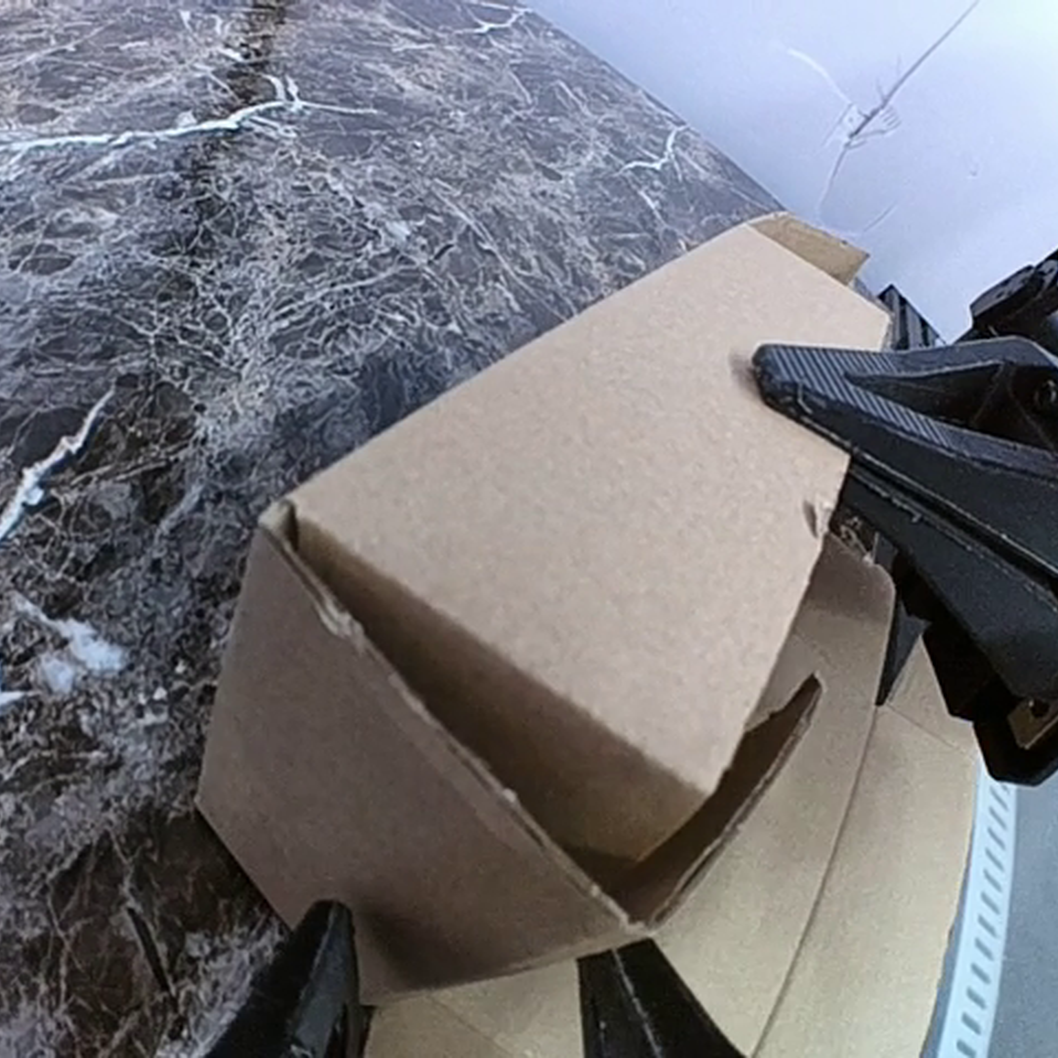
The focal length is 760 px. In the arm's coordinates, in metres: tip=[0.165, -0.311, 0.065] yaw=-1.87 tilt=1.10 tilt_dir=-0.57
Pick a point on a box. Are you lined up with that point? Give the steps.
Box: pixel (501, 721)
Where the gripper would land, going straight down: (477, 933)
Error right in the picture ≈ -0.017 m, ignoring height (the point only appears right of the landing spot because of the viewpoint)
Error up in the picture ≈ 0.016 m
Picture right, in the arm's axes = (cos(yaw), sin(yaw)) = (cos(-1.87), sin(-1.87)) = (-0.295, -0.956)
Picture up, in the arm's axes = (-sin(yaw), cos(yaw)) = (0.956, -0.295)
Move = error right * picture right + error up * picture up = -0.017 * (-0.295, -0.956) + 0.016 * (0.956, -0.295) = (0.020, 0.012) m
New position = tip + move = (0.165, -0.311) + (0.020, 0.012) = (0.185, -0.299) m
Distance to move = sqrt(0.020^2 + 0.012^2) = 0.023 m
Lined up (within 0.02 m)? 0.023 >= 0.02, so no
